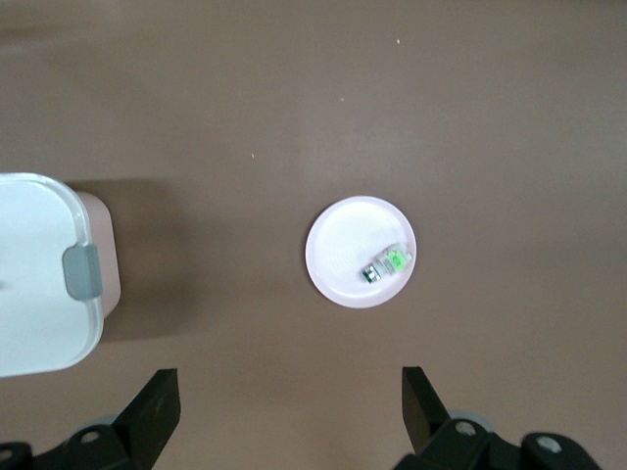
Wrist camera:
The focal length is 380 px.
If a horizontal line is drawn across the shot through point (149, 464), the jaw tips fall above it.
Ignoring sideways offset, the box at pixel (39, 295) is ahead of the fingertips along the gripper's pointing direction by 28 cm.
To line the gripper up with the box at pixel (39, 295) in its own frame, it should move 31 cm to the left and 4 cm down.
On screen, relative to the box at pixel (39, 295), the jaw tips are lower.
